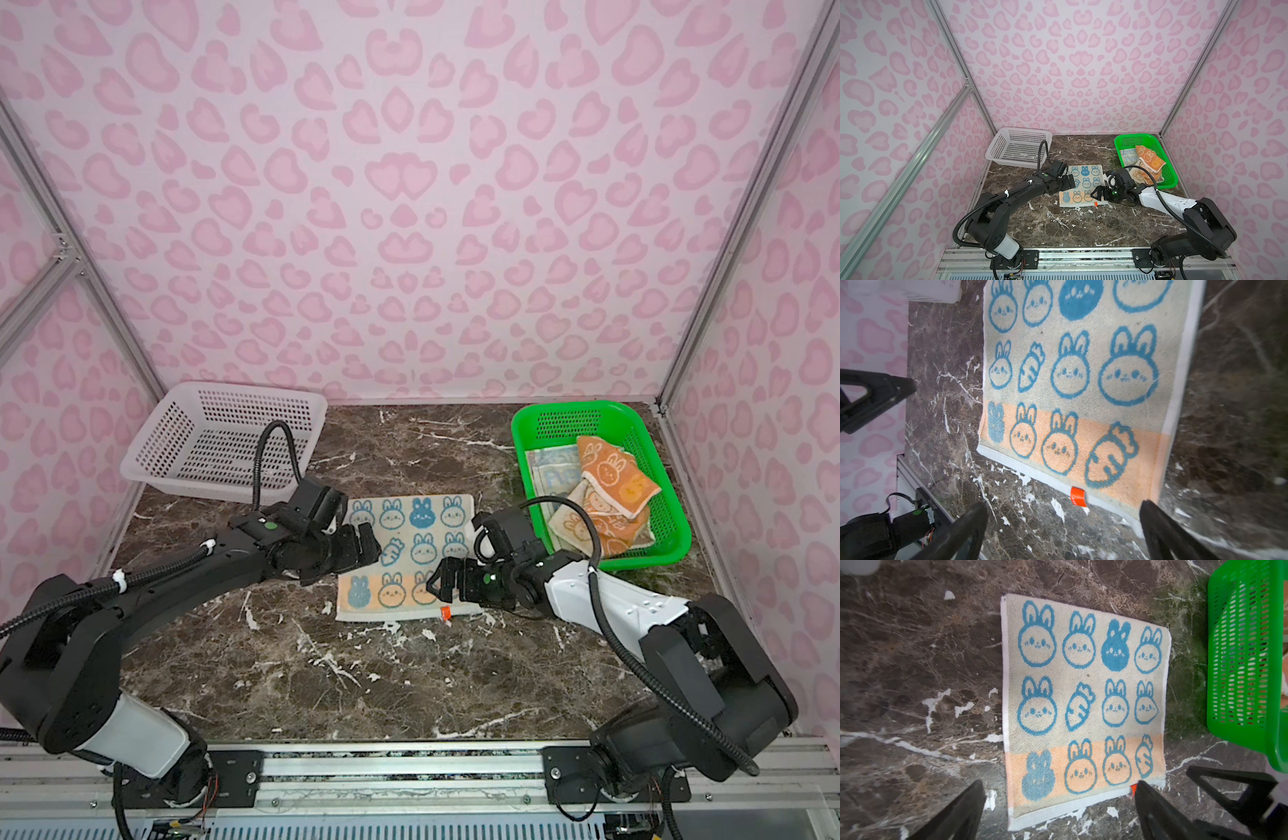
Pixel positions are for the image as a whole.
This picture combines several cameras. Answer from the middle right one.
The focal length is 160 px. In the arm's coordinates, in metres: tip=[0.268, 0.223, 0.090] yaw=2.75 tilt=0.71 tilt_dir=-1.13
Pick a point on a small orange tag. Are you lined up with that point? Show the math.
Small orange tag: at (1078, 496)
Spot straight below the gripper: (1101, 472)
Offset right in the picture ≈ -0.024 m
Offset up in the picture ≈ -0.027 m
Picture right, in the arm's axes = (cos(yaw), sin(yaw)) = (cos(2.75), sin(2.75)) = (-0.924, 0.382)
Picture up, in the arm's axes = (-sin(yaw), cos(yaw)) = (-0.382, -0.924)
Move = offset right × picture right + offset up × picture up = -0.024 × (-0.924, 0.382) + (-0.027) × (-0.382, -0.924) = (0.032, 0.016) m
Goal = tip + move = (0.268, 0.223) + (0.032, 0.016) = (0.300, 0.239) m
Length of the move = √(0.032² + 0.016²) = 0.036 m
Lined up (within 0.02 m)? 0.036 ≥ 0.02, so no
